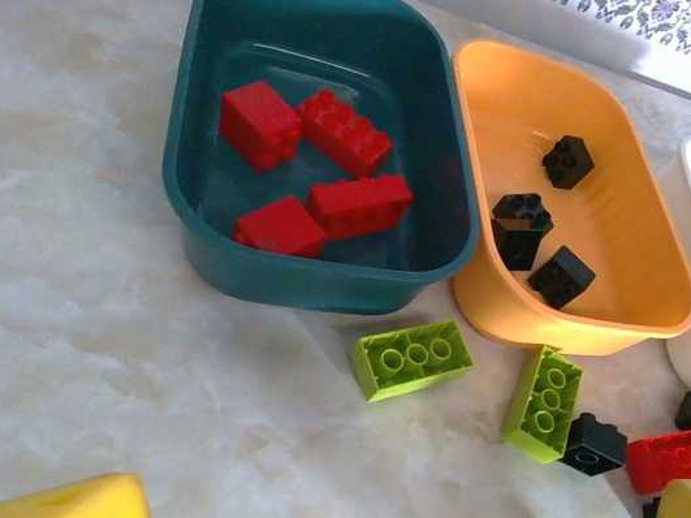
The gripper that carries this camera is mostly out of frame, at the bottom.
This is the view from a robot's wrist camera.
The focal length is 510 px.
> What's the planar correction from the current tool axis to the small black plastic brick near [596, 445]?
Right by 0.111 m; down by 0.122 m
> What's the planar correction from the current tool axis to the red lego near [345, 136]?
Left by 0.039 m; up by 0.030 m
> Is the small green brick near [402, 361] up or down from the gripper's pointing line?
Down
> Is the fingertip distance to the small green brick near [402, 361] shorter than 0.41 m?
Yes
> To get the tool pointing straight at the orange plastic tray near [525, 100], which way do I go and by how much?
Right by 0.103 m; up by 0.047 m
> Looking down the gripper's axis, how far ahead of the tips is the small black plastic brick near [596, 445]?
0.161 m
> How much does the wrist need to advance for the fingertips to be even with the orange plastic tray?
0.399 m
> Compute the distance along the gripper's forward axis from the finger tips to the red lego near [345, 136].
0.292 m
